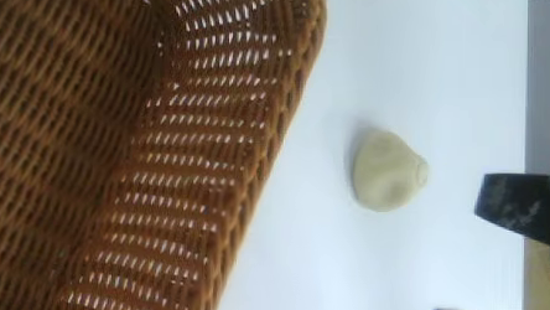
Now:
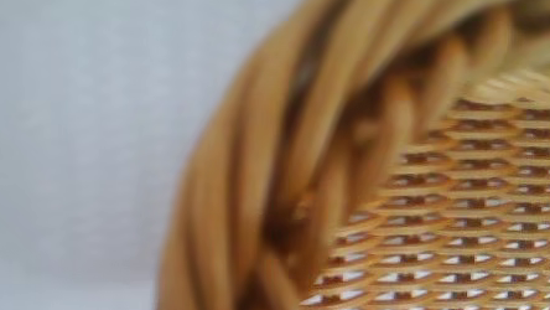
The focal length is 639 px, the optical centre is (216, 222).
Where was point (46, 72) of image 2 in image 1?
out of view
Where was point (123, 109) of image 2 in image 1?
out of view
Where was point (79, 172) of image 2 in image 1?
out of view
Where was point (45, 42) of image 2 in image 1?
out of view
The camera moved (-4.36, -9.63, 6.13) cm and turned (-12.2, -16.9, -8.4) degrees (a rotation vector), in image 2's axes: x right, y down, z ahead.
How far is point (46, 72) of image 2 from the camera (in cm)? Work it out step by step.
Same point in image 1: out of view, so can't triangulate
Depth by eye ≈ 19.6 cm
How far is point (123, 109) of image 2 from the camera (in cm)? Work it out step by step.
Same point in image 1: out of view, so can't triangulate
Depth by eye ≈ 20.8 cm
